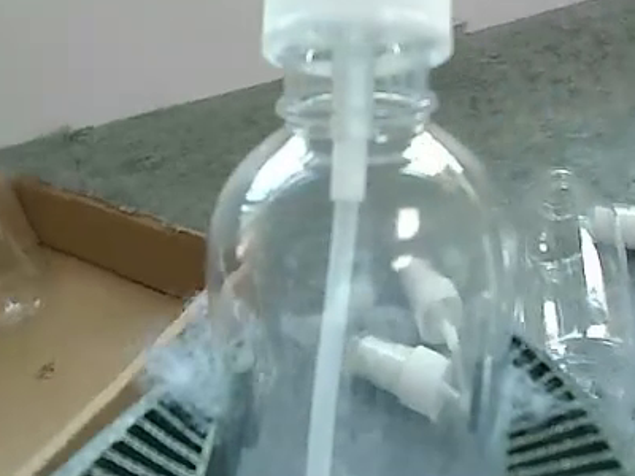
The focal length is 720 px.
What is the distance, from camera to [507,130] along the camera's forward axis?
0.39 metres

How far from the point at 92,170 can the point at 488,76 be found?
0.801ft

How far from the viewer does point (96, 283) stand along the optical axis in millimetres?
333

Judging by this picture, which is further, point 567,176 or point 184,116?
point 184,116

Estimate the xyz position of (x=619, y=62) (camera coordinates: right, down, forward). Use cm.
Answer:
(17.8, -10.3, 43.0)

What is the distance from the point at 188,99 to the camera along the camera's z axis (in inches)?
18.35

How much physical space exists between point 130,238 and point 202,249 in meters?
0.04

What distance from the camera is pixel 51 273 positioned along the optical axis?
1.125 ft

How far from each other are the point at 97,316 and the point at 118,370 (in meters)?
0.04

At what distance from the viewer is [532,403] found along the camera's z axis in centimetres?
10.3

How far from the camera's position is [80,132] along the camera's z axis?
1.501 feet

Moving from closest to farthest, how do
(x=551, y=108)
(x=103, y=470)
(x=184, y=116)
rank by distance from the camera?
(x=103, y=470) → (x=551, y=108) → (x=184, y=116)

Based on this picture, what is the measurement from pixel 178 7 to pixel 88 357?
0.761 ft

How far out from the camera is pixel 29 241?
0.34 metres

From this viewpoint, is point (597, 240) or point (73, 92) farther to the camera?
point (73, 92)

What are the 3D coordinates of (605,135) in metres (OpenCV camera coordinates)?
(0.148, -0.053, 0.374)

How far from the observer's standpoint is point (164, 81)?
0.46m

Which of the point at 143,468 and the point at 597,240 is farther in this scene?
the point at 597,240

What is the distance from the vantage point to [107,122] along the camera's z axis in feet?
1.51

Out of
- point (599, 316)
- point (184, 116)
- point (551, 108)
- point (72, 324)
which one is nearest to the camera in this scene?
point (599, 316)

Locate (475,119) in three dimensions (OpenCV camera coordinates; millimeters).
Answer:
(88, -66, 405)

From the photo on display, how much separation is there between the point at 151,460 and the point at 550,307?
0.22 meters

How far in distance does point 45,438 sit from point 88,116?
24.8cm
